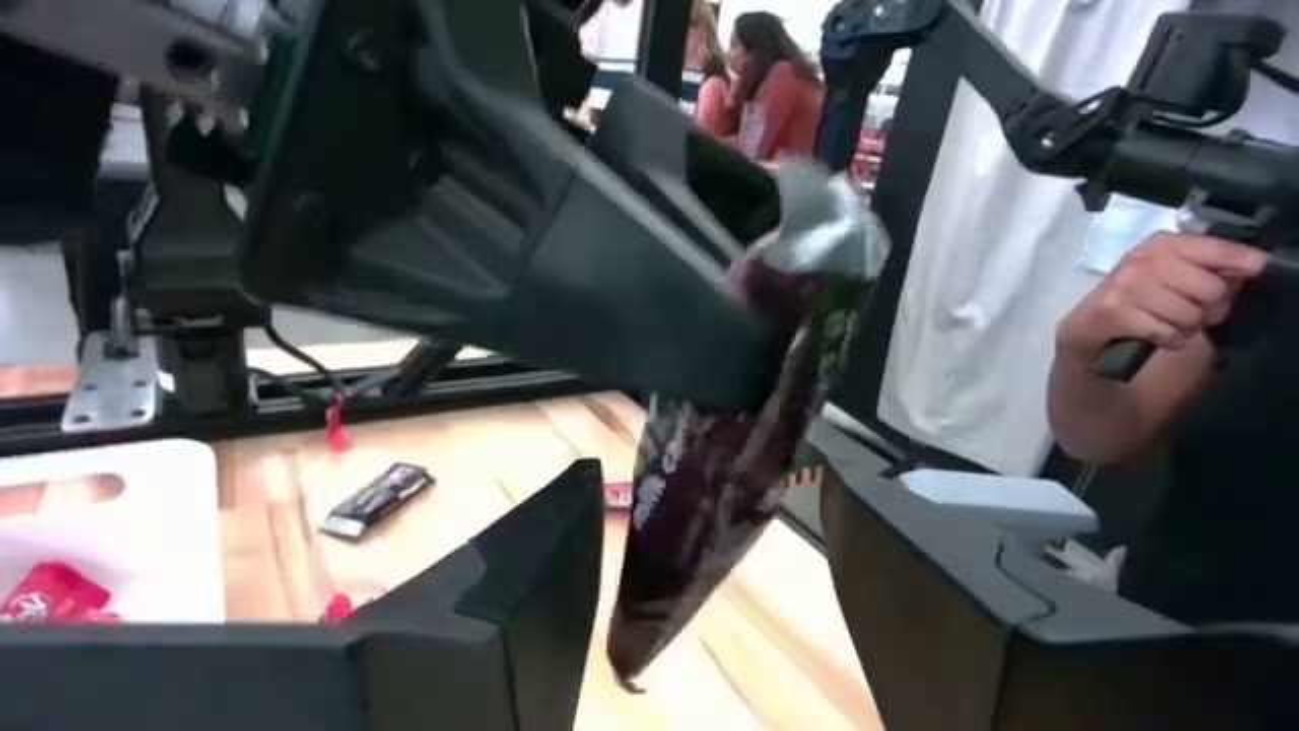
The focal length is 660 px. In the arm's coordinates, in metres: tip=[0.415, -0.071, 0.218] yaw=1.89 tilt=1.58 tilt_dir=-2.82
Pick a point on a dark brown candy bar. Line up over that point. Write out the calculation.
Dark brown candy bar: pixel (709, 457)
Spot straight below the gripper: below the picture
Error right in the picture ≈ -0.005 m
Error up in the picture ≈ -0.021 m, after correcting for the viewing angle (in raw pixels, the point is above the landing spot)
Picture right, in the arm's axes = (cos(yaw), sin(yaw)) = (cos(1.89), sin(1.89)) = (-0.314, 0.949)
Picture up, in the arm's axes = (-sin(yaw), cos(yaw)) = (-0.949, -0.314)
Move = error right · picture right + error up · picture up = -0.005 · (-0.314, 0.949) + (-0.021) · (-0.949, -0.314) = (0.021, 0.002) m
New position = tip + move = (0.415, -0.071) + (0.021, 0.002) = (0.436, -0.069) m
Distance to move = √(0.021² + 0.002²) = 0.021 m
Lined up already (within 0.02 m)? 0.021 ≥ 0.02, so no
